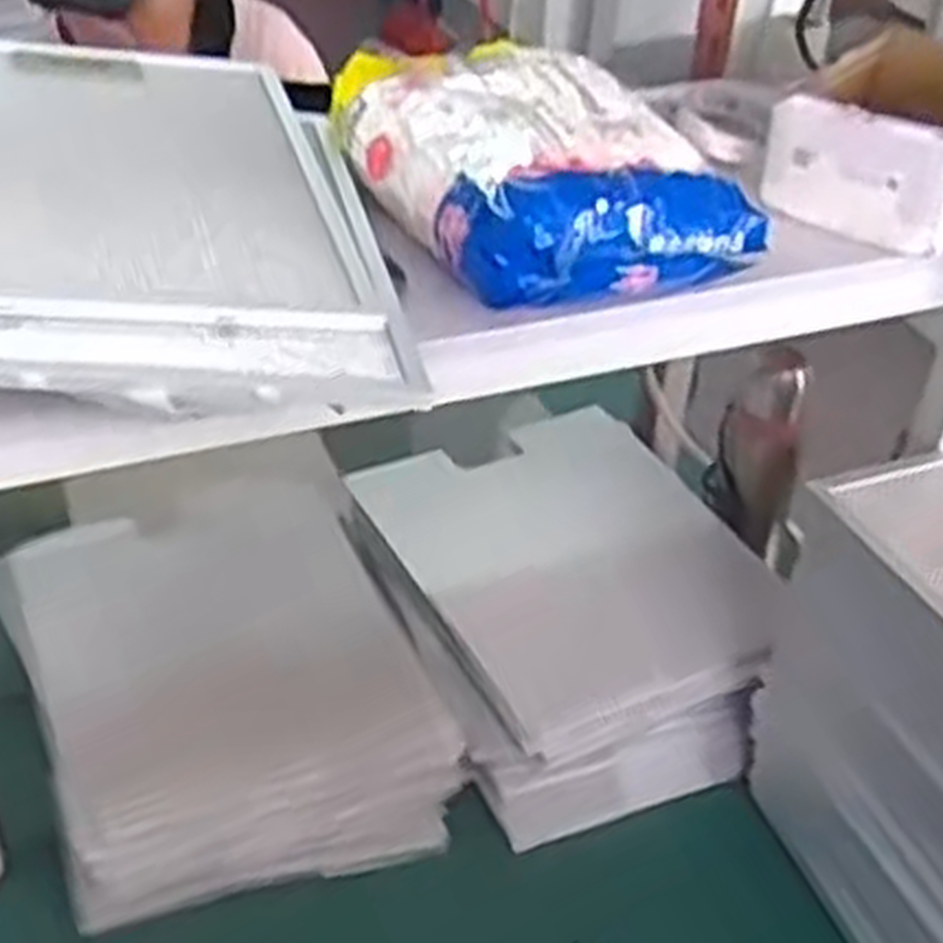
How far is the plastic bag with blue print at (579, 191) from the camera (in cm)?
82.0
